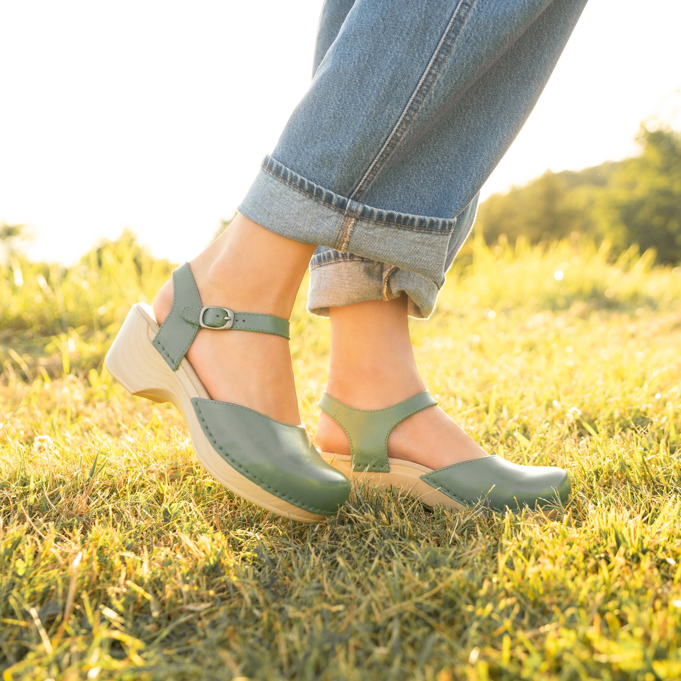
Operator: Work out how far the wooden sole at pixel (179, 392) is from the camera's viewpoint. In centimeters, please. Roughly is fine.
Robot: 66 cm
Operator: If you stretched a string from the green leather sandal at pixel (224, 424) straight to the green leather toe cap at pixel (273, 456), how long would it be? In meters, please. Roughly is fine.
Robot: 0.05 m
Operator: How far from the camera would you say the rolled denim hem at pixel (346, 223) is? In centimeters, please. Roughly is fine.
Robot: 60 cm
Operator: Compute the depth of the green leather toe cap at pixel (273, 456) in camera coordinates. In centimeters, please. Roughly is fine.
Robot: 60 cm
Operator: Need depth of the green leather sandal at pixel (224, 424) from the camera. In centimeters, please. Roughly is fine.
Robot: 62 cm
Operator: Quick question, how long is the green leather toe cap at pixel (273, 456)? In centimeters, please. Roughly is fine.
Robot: 15 cm
